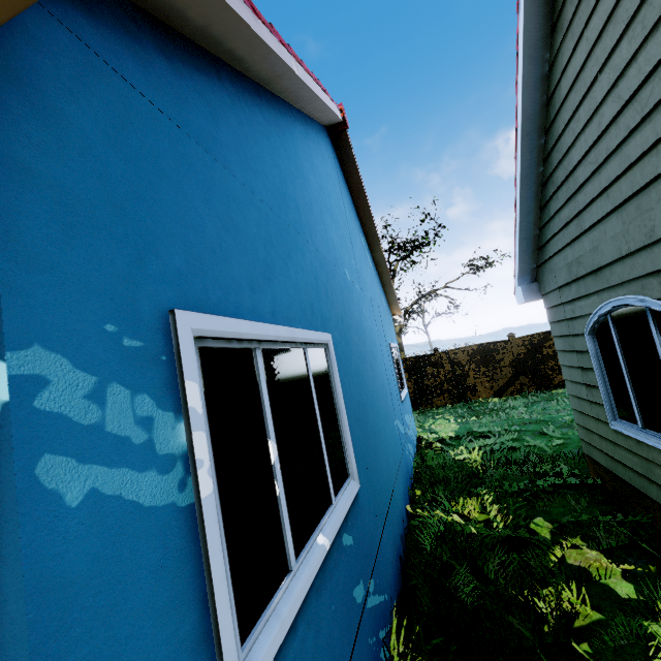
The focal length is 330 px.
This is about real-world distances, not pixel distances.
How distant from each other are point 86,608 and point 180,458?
0.42 m

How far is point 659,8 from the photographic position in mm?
2412

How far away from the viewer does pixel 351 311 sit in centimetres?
445

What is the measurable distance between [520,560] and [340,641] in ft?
9.14

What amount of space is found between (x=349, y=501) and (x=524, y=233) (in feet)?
16.9

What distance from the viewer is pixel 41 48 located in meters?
0.96

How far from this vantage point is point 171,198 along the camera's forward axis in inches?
53.8

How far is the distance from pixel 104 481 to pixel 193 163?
4.56 ft

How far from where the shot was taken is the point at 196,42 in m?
1.86

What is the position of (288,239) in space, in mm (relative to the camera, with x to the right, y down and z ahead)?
(-334, -731, 2643)

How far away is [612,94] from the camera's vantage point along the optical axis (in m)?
3.08

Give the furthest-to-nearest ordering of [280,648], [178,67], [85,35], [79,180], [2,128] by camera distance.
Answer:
[178,67], [280,648], [85,35], [79,180], [2,128]

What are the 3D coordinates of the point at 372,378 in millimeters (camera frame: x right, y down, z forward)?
(612, 703, 4836)

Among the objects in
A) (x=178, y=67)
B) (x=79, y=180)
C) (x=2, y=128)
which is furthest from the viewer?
(x=178, y=67)

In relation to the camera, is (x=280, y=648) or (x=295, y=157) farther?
(x=295, y=157)

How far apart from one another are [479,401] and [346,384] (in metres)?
12.2

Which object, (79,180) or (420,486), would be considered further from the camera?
(420,486)

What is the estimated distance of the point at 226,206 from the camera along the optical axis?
70.7 inches

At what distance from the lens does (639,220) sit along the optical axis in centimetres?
308

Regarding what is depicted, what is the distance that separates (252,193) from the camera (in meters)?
2.16

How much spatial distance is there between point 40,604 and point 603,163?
4.98 meters

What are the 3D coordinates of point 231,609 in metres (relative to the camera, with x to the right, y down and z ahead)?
(-0.36, 1.02, 1.20)

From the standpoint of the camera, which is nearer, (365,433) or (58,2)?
(58,2)
